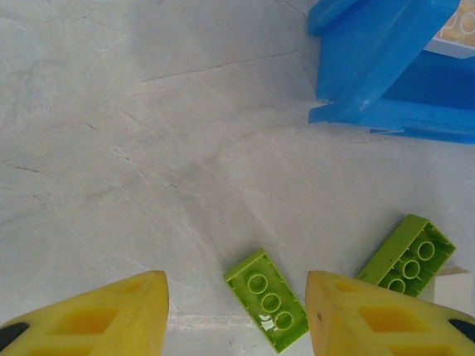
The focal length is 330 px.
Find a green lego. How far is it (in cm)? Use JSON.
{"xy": [267, 299], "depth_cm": 20.8}
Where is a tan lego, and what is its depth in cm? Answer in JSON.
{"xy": [463, 24], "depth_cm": 20.3}
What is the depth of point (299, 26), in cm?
20.9
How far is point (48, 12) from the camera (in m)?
0.181
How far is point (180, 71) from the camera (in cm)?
19.7
